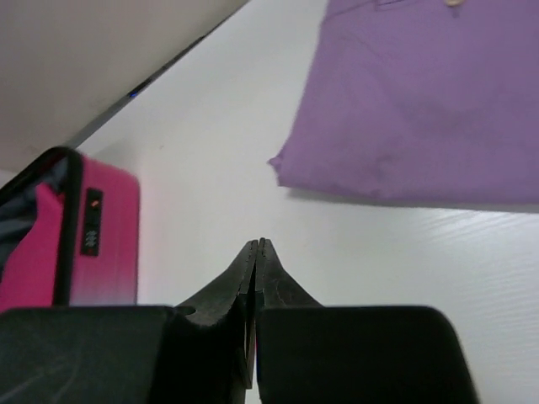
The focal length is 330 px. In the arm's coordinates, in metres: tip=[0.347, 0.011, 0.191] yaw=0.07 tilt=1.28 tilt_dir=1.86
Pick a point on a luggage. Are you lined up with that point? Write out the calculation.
Luggage: at (93, 231)
Where the gripper would land, going straight down: (388, 278)
Gap right in the picture: about -0.367 m
Gap up in the picture: about 0.085 m
Picture right, in the arm's axes = (cos(yaw), sin(yaw)) = (cos(0.07), sin(0.07)) = (0.998, 0.070)
Picture up, in the arm's axes = (-sin(yaw), cos(yaw)) = (-0.070, 0.998)
Move = gap right * picture right + gap up * picture up = -0.367 * (0.998, 0.070) + 0.085 * (-0.070, 0.998) = (-0.372, 0.059) m
Target = tip + move = (0.347, 0.011) + (-0.372, 0.059) = (-0.025, 0.070) m
Length of the move = sqrt((-0.372)^2 + 0.059^2) = 0.377 m
Lined up (within 0.02 m)? 0.377 >= 0.02, so no
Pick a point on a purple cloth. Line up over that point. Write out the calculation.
Purple cloth: at (421, 93)
Where the gripper would land, going straight down: (388, 278)
Gap right in the picture: about 0.055 m
Gap up in the picture: about 0.143 m
Picture right, in the arm's axes = (cos(yaw), sin(yaw)) = (cos(0.07), sin(0.07)) = (0.998, 0.070)
Picture up, in the arm's axes = (-sin(yaw), cos(yaw)) = (-0.070, 0.998)
Move = gap right * picture right + gap up * picture up = 0.055 * (0.998, 0.070) + 0.143 * (-0.070, 0.998) = (0.045, 0.147) m
Target = tip + move = (0.347, 0.011) + (0.045, 0.147) = (0.392, 0.158) m
Length of the move = sqrt(0.045^2 + 0.147^2) = 0.154 m
Lined up already (within 0.02 m)? 0.154 >= 0.02, so no
